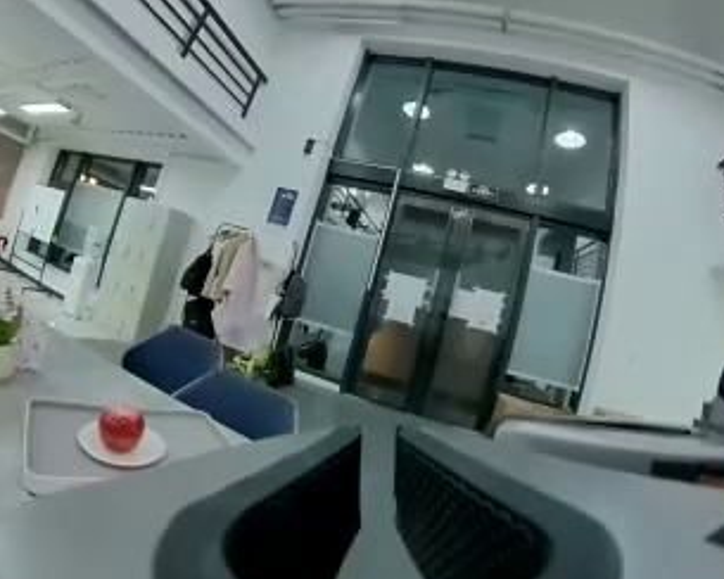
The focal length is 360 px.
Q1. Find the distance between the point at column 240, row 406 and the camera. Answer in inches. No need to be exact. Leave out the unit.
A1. 37

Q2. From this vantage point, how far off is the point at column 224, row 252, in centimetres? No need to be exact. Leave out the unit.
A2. 372

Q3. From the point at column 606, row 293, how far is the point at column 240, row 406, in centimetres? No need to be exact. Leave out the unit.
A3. 395

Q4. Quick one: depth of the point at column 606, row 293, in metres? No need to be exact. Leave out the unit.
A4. 3.48

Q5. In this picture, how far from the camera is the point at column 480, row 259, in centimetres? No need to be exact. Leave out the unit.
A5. 400

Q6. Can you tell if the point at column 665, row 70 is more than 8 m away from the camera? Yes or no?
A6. No.

